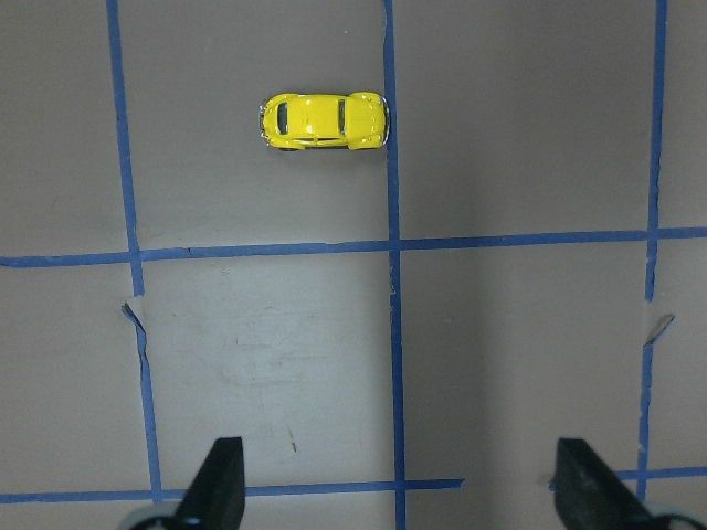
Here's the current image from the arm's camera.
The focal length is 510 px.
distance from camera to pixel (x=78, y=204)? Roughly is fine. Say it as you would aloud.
four hundred sixty-four millimetres
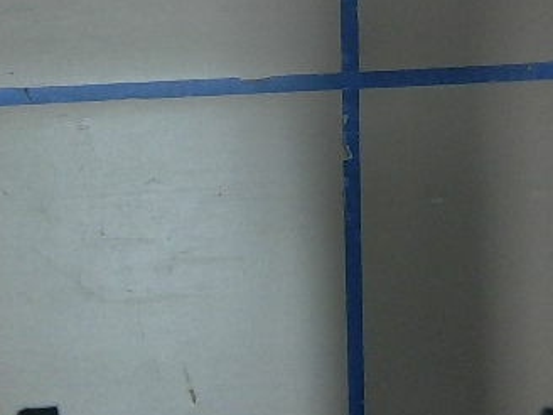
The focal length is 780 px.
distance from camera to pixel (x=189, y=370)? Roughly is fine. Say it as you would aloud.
four hundred ninety-five millimetres
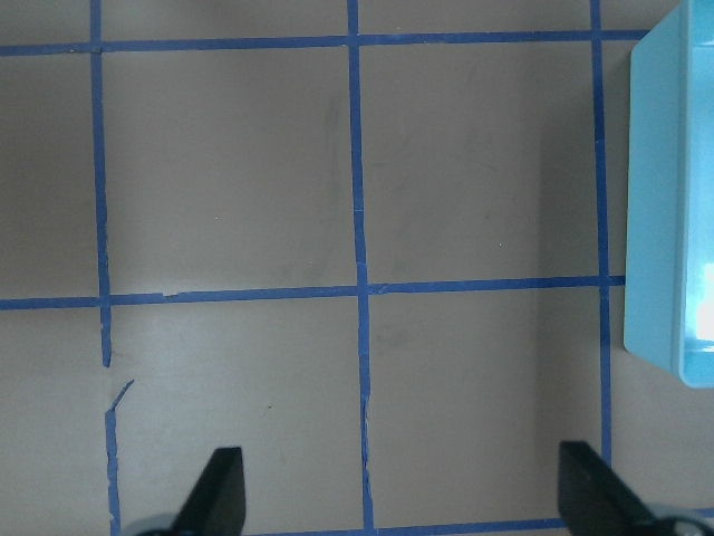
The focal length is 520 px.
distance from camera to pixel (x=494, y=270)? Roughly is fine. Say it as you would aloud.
five hundred two millimetres
